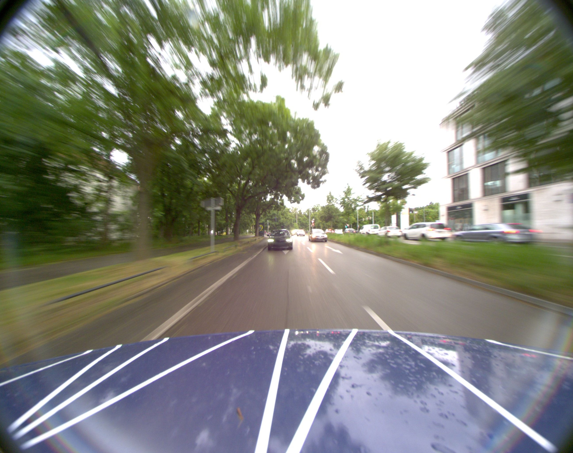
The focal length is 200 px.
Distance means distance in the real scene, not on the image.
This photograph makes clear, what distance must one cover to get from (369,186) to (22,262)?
17.1m

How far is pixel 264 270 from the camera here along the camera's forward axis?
793 centimetres

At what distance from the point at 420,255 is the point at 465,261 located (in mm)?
1427

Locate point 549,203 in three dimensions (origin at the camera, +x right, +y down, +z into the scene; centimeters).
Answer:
(2196, -214, 1691)

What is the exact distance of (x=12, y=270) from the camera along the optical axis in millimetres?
6560

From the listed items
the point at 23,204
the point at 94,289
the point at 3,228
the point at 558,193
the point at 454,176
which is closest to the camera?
the point at 94,289

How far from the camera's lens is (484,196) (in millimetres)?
22622

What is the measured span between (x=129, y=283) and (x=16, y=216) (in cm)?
858

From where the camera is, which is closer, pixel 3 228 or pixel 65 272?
pixel 65 272

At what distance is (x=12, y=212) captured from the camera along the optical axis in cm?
687

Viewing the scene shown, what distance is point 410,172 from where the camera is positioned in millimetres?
11290

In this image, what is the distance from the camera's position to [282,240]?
45.0ft

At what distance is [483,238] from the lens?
12196 mm

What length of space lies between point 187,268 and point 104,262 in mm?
4396

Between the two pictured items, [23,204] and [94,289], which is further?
[23,204]

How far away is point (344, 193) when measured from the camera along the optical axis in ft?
69.1

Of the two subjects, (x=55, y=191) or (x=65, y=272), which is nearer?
(x=65, y=272)

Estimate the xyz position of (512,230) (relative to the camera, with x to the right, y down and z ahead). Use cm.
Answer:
(1216, 11, 1090)

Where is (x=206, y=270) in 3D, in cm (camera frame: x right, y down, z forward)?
(-307, 158, 759)

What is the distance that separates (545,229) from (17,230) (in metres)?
34.6

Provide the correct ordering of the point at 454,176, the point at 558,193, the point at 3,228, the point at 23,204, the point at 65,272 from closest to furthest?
the point at 65,272 → the point at 3,228 → the point at 23,204 → the point at 558,193 → the point at 454,176

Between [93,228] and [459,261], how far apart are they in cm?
1574

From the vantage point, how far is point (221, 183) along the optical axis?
70.2ft
